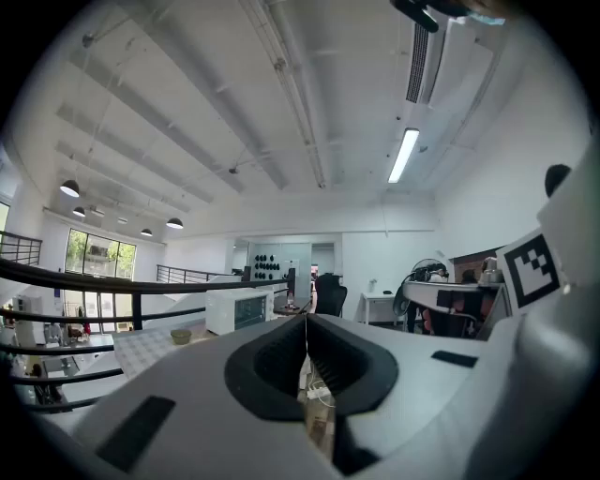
The distance between the camera and the spot at pixel (332, 204) comes out to 3.40 metres.
The distance between the lens and the spot at pixel (303, 244) is 5.40 metres.
From the camera's viewpoint, the farther of the spot at pixel (200, 191) and the spot at pixel (197, 163) is the spot at pixel (200, 191).
From the viewpoint of this photo, the spot at pixel (426, 193) is 2.83 metres away.
